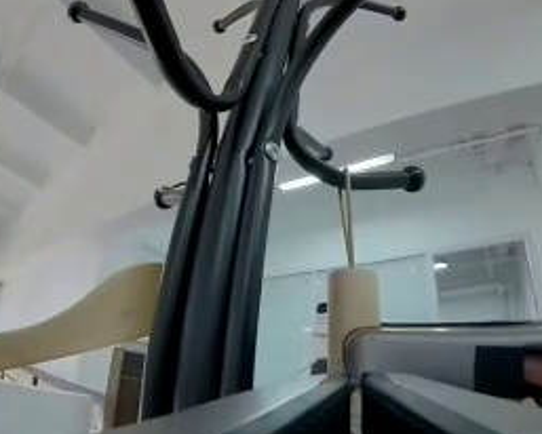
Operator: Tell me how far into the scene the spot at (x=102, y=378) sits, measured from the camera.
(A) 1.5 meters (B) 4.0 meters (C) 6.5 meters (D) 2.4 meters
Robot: D
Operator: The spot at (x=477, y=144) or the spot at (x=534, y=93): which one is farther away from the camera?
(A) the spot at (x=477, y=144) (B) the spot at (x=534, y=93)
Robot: A
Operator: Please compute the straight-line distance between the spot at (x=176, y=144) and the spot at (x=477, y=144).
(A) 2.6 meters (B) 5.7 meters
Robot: A
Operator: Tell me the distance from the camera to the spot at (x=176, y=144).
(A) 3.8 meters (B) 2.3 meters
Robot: B
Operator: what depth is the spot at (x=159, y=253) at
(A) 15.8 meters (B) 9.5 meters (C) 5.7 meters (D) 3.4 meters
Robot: D
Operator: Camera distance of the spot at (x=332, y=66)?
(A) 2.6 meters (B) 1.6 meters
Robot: B
